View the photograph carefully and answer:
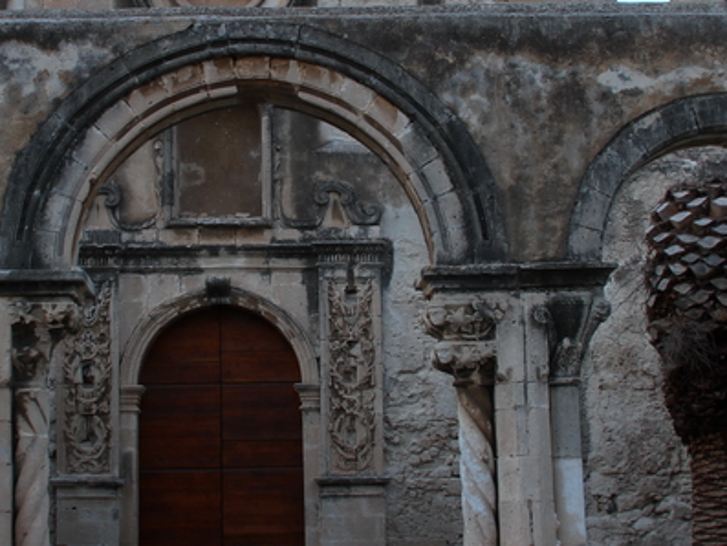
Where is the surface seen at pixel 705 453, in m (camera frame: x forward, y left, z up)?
(9.38, -2.14, -1.12)

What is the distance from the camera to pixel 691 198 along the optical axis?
9.56m

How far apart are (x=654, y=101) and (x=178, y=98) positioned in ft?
8.40

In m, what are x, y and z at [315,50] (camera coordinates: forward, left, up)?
(7.80, 0.25, 1.19)

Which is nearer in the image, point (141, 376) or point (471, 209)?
point (471, 209)

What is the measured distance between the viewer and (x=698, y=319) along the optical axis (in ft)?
30.6

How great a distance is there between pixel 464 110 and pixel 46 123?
2214 millimetres

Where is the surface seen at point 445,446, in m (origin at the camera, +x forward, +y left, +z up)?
(12.28, -0.68, -1.43)

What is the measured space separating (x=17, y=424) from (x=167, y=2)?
221 inches

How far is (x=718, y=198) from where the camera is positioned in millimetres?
9395

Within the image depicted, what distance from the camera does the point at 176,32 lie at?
25.6 feet

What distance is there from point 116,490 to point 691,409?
4811 millimetres

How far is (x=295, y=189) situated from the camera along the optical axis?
12513 millimetres

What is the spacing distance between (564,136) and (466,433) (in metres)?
1.65

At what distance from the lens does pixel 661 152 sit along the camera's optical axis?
8.05 m

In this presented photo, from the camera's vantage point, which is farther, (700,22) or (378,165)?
(378,165)

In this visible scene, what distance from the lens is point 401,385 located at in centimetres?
1235

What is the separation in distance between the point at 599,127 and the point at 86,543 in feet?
19.5

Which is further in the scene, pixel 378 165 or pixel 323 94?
pixel 378 165

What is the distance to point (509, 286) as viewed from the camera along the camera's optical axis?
768cm

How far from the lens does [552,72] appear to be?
7884mm
